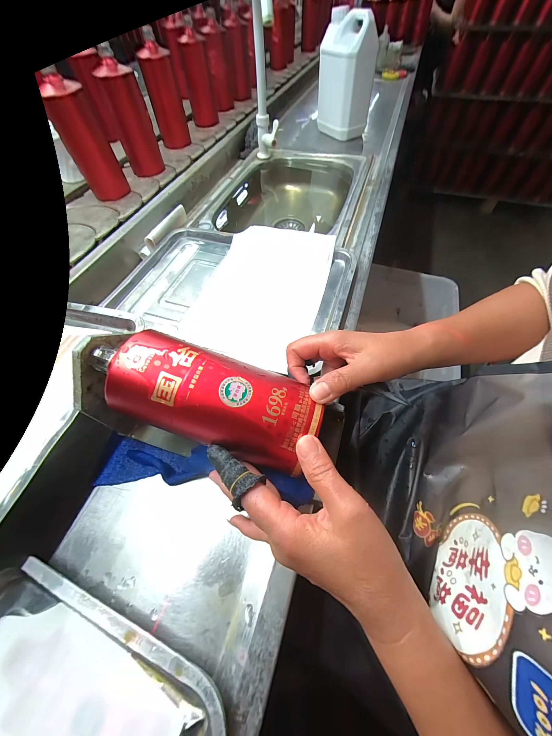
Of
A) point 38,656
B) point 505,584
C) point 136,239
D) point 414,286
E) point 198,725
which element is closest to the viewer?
point 505,584

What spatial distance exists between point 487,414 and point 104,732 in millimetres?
367

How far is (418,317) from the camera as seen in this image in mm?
1196

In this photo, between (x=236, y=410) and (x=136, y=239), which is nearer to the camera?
(x=236, y=410)

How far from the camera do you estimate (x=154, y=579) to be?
0.24m

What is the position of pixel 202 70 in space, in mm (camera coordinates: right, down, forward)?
(-229, -935, 806)

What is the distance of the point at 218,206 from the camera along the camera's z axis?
2.098 feet

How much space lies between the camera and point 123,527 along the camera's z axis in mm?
270

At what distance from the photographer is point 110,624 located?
212 millimetres

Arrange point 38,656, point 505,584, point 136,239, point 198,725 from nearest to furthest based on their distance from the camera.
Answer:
point 505,584, point 198,725, point 38,656, point 136,239

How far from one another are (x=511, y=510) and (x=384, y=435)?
0.554ft

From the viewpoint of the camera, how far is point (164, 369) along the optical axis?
8.06 inches

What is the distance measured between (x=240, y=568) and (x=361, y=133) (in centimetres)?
110.9

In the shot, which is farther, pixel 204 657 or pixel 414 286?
pixel 414 286

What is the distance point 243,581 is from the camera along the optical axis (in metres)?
0.24

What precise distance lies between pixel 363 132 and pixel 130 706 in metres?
1.23

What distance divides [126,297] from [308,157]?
0.68m

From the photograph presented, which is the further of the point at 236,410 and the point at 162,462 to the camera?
the point at 162,462

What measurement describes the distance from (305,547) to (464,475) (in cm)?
13.8

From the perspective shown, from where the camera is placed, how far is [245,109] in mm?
962

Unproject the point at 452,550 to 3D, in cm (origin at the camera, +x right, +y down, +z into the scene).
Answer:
(13.8, 14.3, 20.1)

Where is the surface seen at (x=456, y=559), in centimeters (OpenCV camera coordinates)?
(13.6, 14.4, 19.4)

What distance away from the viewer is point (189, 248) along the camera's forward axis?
52.6 cm
